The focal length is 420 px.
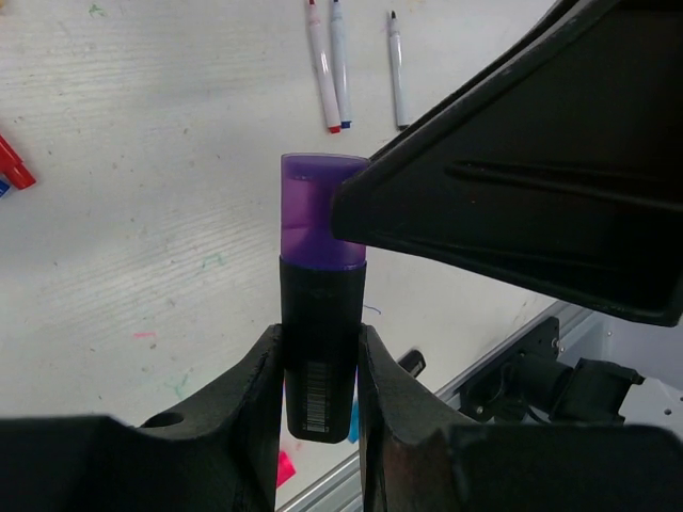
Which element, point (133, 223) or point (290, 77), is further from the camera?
point (290, 77)

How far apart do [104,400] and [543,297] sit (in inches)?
20.31

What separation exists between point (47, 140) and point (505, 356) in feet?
1.599

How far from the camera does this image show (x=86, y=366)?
0.242 metres

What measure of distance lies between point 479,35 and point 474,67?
0.029 meters

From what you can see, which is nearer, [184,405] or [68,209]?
[184,405]

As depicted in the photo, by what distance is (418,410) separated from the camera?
0.075 m

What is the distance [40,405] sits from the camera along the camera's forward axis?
232 millimetres

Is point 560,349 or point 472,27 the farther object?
point 560,349

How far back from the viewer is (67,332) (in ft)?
0.764

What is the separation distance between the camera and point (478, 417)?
482 millimetres

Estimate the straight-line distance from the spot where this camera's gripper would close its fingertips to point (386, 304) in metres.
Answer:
0.236

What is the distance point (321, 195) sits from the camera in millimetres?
119

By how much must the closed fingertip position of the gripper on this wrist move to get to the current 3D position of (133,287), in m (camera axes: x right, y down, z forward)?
(-0.121, -0.008, 0.101)

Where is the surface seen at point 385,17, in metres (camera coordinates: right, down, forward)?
(0.028, -0.184, 0.314)

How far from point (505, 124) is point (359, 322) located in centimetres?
7.4

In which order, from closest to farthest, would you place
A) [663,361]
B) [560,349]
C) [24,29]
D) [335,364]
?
[335,364] < [24,29] < [560,349] < [663,361]

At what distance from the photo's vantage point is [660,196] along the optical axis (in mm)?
95

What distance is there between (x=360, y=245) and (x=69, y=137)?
18.2 centimetres

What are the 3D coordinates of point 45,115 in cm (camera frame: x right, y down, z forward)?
(-15.2, -7.2, 20.6)

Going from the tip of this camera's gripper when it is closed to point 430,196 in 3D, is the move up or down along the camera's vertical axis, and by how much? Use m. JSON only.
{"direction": "up", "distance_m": 0.041}

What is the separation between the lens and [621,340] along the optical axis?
716mm

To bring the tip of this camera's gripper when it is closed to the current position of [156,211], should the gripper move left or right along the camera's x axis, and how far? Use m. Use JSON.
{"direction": "left", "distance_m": 0.107}

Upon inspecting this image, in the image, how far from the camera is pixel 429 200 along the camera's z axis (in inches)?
4.33

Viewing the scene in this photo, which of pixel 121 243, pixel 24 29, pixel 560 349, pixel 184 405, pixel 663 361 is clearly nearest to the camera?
pixel 184 405

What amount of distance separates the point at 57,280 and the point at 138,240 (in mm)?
46

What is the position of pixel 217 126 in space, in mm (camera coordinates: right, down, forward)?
(-82, -83, 258)
